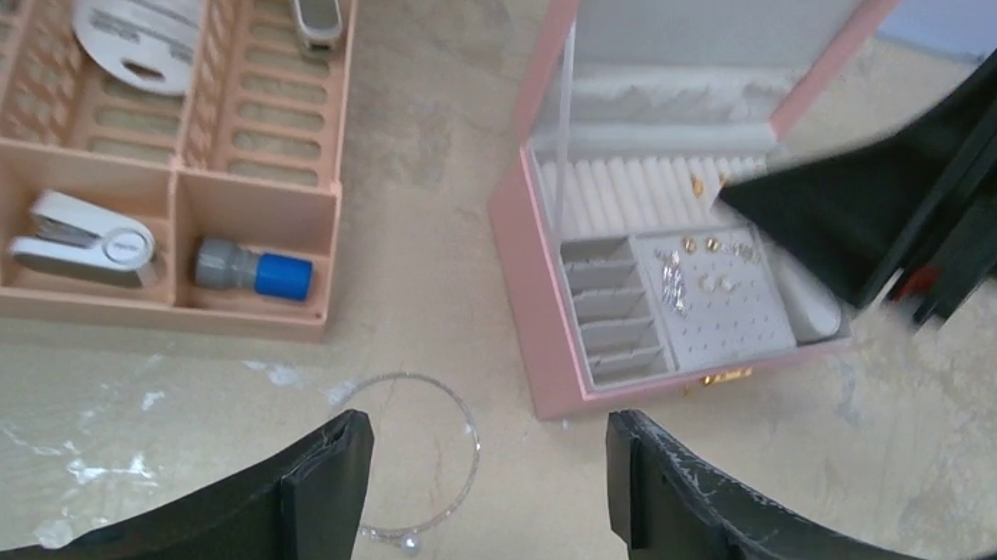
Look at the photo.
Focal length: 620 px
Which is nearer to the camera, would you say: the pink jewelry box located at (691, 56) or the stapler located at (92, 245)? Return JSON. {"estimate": "stapler"}
